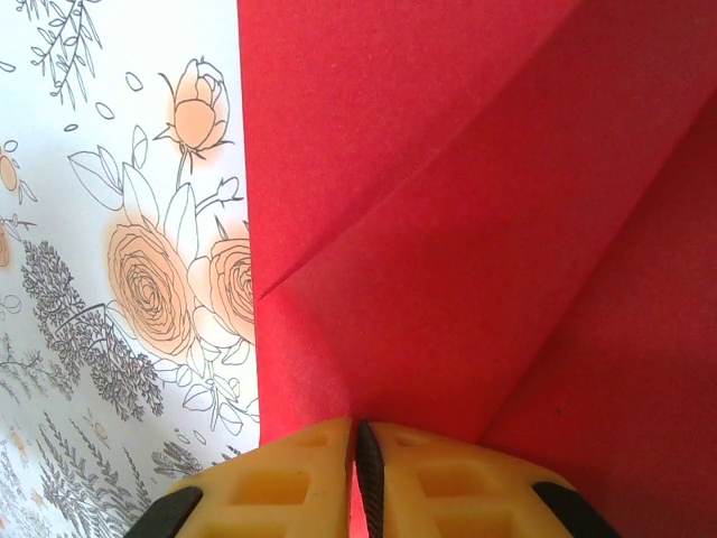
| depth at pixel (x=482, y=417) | 3.0 in. |
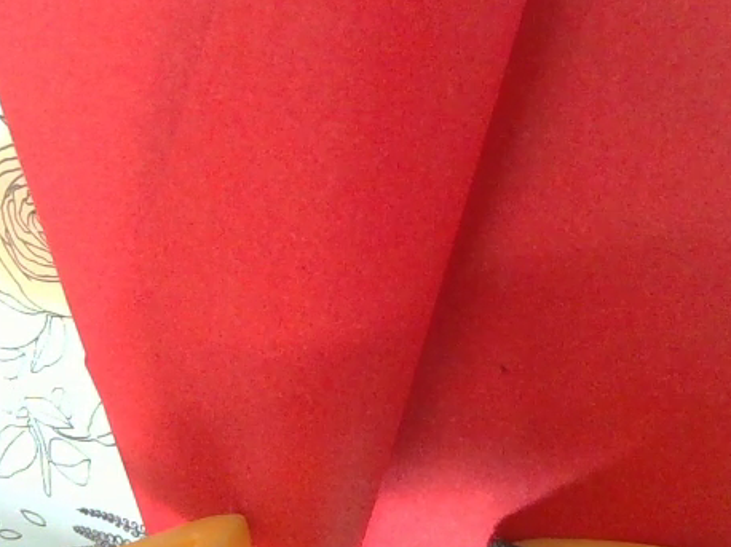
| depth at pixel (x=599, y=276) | 2.4 in. |
